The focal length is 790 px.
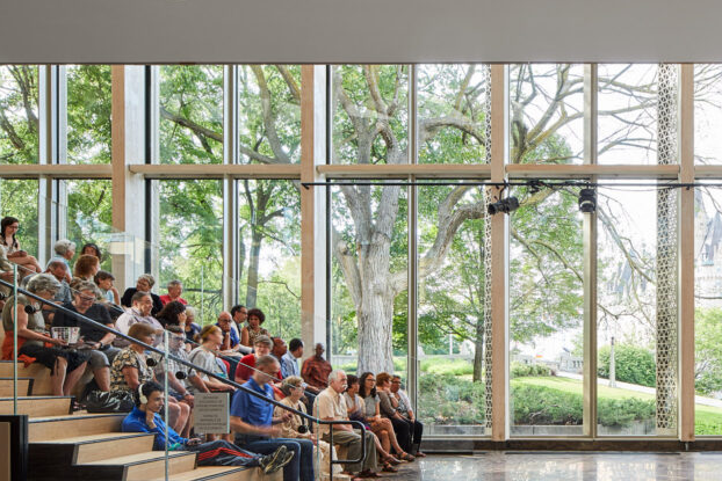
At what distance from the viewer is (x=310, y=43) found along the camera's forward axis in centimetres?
571

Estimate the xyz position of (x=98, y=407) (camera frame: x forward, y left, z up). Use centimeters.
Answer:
(571, 188, -120)

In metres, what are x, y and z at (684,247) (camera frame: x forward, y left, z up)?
(11.87, -4.94, -0.11)

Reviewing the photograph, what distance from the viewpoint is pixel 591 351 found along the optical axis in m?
12.0

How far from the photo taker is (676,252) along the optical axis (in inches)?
474

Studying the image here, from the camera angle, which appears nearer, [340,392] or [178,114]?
[340,392]

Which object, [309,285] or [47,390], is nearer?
[47,390]

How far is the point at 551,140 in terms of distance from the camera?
12437 millimetres

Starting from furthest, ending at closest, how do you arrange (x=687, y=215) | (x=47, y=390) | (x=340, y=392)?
(x=687, y=215)
(x=340, y=392)
(x=47, y=390)

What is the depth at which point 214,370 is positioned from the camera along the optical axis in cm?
620

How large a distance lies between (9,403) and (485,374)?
25.9 ft

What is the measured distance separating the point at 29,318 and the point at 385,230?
7.25 m

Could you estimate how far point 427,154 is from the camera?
12431mm

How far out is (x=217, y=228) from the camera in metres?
12.4

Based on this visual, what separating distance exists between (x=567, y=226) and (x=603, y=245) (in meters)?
0.62

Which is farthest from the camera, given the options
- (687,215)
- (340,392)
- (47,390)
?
(687,215)

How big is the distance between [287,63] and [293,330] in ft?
20.2

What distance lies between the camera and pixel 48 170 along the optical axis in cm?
1243

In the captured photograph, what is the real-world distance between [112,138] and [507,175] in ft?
20.2

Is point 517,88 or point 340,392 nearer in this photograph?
point 340,392

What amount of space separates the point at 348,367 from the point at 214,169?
3.71 meters

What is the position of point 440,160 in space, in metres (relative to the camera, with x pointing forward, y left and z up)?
(12.42, -1.26, 1.26)

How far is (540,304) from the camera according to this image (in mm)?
12129
